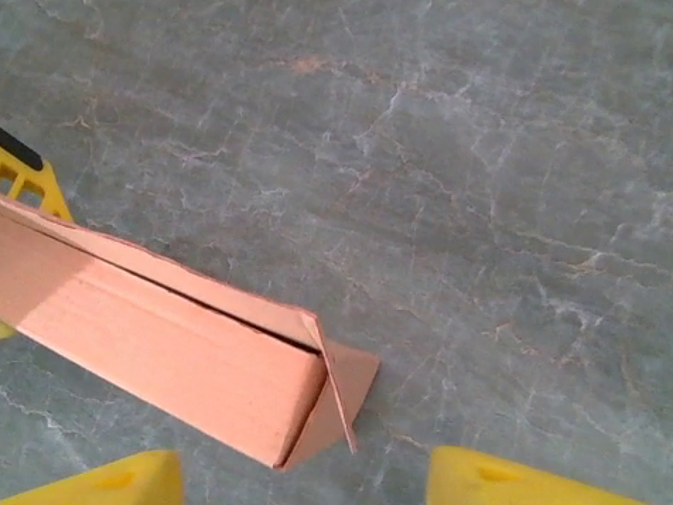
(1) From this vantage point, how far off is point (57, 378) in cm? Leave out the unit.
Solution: 29.9
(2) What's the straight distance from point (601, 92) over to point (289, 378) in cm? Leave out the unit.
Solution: 23.8
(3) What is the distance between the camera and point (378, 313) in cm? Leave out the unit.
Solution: 28.4
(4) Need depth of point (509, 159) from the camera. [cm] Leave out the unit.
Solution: 30.0
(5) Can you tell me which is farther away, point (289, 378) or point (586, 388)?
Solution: point (586, 388)
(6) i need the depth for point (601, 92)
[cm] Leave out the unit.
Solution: 30.4
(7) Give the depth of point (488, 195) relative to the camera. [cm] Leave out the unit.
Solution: 29.5
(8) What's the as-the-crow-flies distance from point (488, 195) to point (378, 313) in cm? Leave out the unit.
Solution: 8.5
